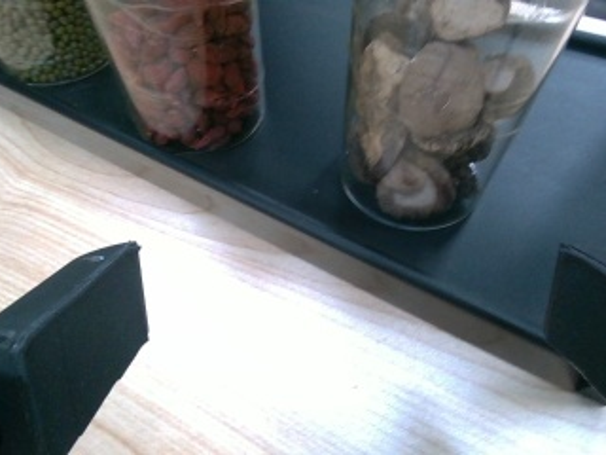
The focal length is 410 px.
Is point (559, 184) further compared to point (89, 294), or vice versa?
point (559, 184)

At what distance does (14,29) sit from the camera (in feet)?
0.648

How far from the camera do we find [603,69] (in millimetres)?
230

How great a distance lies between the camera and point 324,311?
163 millimetres

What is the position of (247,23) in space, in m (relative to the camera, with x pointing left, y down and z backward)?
(0.022, -0.081, -0.164)

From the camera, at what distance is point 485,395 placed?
145mm

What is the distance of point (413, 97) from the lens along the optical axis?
0.127 meters

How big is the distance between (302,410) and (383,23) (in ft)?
0.417

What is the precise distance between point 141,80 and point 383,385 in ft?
0.493

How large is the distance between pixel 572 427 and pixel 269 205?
0.446ft

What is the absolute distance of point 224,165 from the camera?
0.192 metres

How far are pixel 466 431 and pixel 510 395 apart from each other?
0.070 feet

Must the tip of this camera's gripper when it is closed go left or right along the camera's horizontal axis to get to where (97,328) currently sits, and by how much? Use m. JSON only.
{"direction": "left", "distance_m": 0.045}

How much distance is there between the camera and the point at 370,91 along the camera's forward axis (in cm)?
13.7

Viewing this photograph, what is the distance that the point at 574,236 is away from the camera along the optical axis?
0.558 ft

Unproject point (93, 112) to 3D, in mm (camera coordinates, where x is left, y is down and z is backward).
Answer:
(106, -58, -210)

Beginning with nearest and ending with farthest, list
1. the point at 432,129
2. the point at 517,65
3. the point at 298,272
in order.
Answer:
the point at 517,65 → the point at 432,129 → the point at 298,272

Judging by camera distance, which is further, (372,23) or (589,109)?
(589,109)

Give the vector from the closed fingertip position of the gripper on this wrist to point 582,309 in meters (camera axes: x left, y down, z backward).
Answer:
(-0.041, 0.009, 0.038)

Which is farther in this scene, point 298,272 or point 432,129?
point 298,272

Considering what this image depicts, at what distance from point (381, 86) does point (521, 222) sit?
0.092 metres

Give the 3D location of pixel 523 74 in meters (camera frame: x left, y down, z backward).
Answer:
(-0.063, -0.044, -0.116)

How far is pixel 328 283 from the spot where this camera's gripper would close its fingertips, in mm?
60

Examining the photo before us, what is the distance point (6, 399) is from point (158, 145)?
0.153 meters

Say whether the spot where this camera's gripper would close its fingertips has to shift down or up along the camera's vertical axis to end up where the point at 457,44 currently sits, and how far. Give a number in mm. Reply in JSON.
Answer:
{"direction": "up", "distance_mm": 55}

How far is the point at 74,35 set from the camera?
20.9 cm

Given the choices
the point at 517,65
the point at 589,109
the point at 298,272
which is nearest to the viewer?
the point at 517,65
